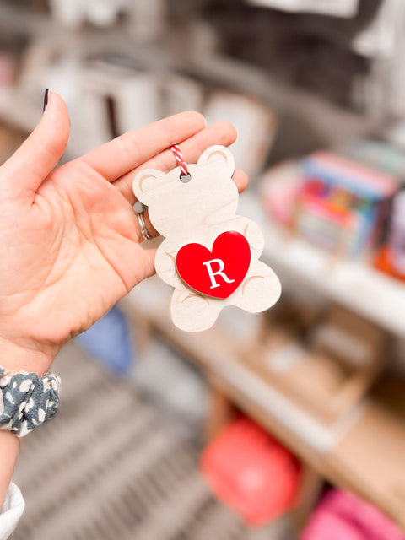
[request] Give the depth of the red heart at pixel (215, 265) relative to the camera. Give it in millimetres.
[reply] Close to 367 millimetres.
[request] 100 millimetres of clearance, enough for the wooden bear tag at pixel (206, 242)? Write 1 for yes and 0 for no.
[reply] 1
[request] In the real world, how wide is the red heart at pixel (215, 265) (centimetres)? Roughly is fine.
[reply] About 4 centimetres, judging by the image.
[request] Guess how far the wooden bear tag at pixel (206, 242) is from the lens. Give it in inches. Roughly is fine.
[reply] 14 inches from the camera.
